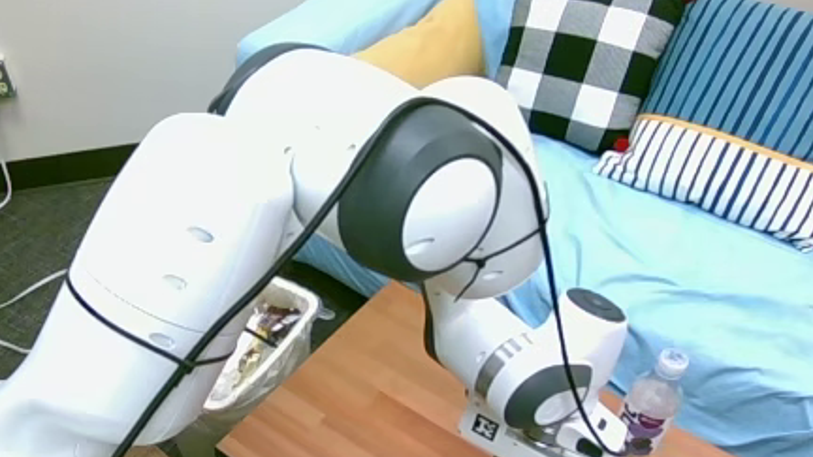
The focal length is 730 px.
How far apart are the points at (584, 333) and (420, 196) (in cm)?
42.4
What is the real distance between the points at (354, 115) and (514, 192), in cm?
15.6
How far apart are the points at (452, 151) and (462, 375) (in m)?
0.426
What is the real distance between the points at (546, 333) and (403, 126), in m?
0.417
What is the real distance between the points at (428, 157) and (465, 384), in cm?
43.9
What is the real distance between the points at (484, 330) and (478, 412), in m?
0.179
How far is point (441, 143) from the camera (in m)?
0.387
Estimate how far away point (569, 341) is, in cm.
74.2
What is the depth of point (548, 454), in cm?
87.8
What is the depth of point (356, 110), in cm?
41.3
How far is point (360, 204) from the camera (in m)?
0.396
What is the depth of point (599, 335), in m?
0.750
